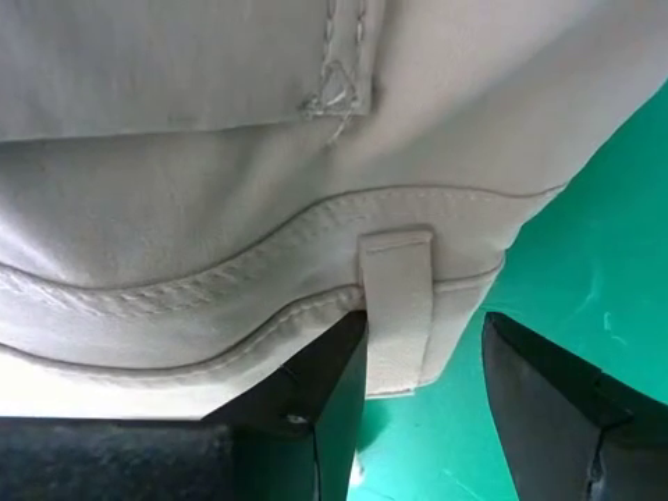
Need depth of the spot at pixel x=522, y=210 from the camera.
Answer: 9.7 cm
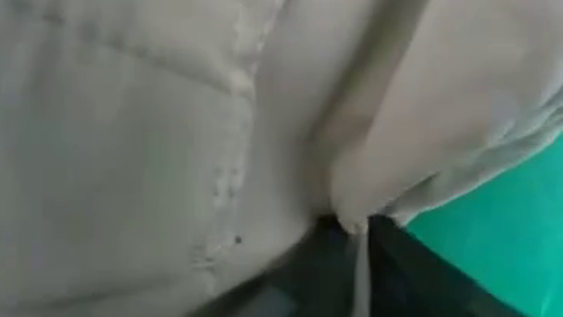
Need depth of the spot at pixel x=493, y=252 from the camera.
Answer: 11.1 cm
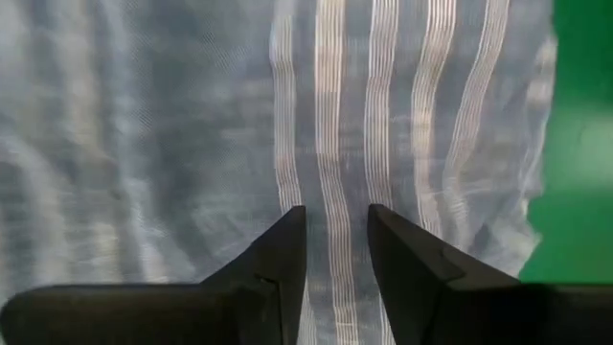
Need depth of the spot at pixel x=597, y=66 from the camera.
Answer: 18.4 cm
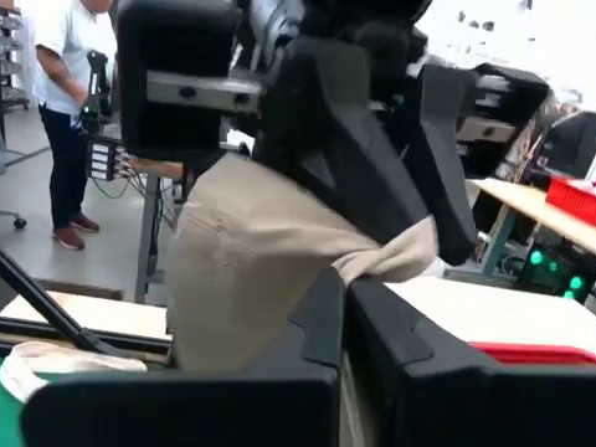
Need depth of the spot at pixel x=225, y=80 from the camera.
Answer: 15.6 cm
